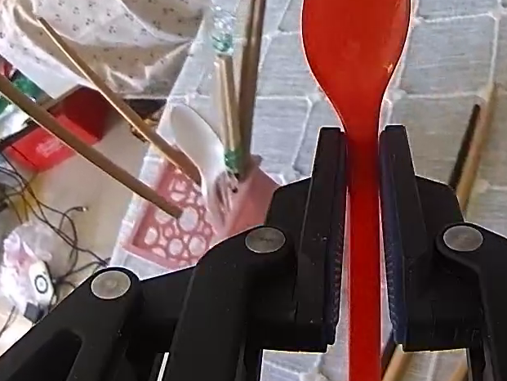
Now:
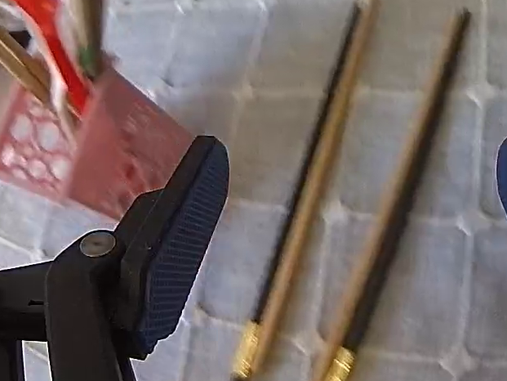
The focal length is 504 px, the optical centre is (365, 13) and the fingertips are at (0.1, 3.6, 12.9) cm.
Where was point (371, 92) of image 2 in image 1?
[489, 188]
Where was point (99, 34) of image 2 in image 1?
[247, 141]
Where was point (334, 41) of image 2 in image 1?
[455, 138]
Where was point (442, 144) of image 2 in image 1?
out of view
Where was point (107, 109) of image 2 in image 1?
[249, 201]
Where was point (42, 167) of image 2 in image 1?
[180, 245]
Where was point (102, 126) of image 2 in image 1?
[244, 215]
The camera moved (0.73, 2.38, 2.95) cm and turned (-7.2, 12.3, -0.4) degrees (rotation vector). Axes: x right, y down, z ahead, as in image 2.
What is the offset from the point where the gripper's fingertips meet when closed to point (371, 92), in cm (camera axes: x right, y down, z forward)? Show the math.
Match in image 1: (489, 188)
Lens distortion: too large to triangulate
Estimated depth ≈ 28.1 cm
Right of the camera = (x - centre x) * depth / focal length = (371 - 365) * 28.1 / 504 = 0.3 cm
Down from the camera = (y - centre y) * depth / focal length = (92 - 13) * 28.1 / 504 = 4.4 cm
Offset = (right, down, depth) - fingertips = (0.3, 4.4, 28.1) - (0.1, 3.6, 12.9) = (0.2, 0.8, 15.2) cm
Between the fingers? no
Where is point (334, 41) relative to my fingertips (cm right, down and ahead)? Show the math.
Match in image 1: (455, 138)
Lens distortion: too large to triangulate
Estimated depth ≈ 30.8 cm
Right of the camera = (x - centre x) * depth / focal length = (334 - 365) * 30.8 / 504 = -1.9 cm
Down from the camera = (y - centre y) * depth / focal length = (41 - 13) * 30.8 / 504 = 1.7 cm
Offset = (right, down, depth) - fingertips = (-1.9, 1.7, 30.8) - (0.1, 3.6, 12.9) = (-2.0, -1.9, 17.9) cm
Between the fingers? no
